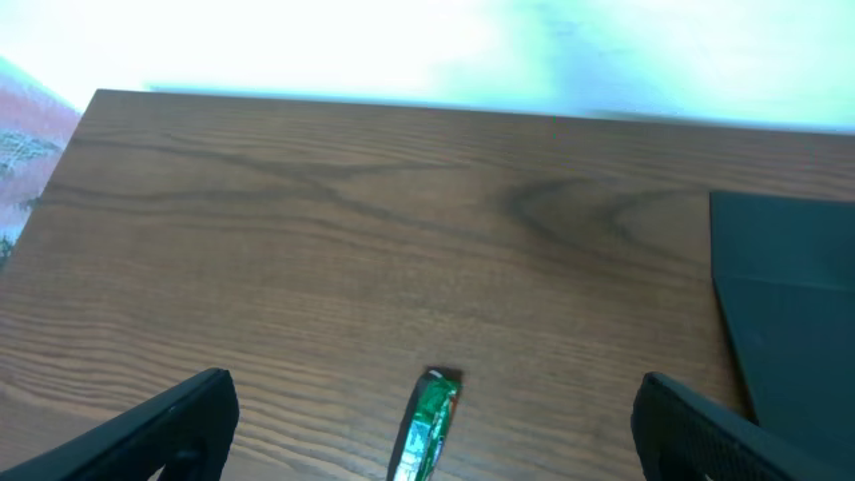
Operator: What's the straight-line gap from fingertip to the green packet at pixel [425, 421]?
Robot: About 24.5cm straight-line.
